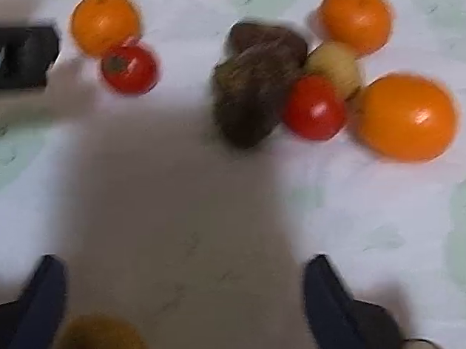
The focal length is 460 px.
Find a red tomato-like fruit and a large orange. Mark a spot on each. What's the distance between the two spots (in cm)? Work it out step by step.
Red tomato-like fruit: pixel (315, 113), depth ≈ 17.5 cm
Large orange: pixel (405, 113), depth ≈ 15.5 cm
Gap across the image ≈ 3.1 cm
Depth gap = 17.5 − 15.5 = 2.0 cm
Straight-line distance = √(gap across the image² + depth gap²) = √(3.1² + 2.0²) = 3.7 cm
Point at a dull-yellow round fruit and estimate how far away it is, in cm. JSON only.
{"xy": [331, 59], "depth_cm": 19.2}
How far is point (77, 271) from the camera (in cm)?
15.5
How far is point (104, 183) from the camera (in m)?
0.182
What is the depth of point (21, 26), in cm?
11.5
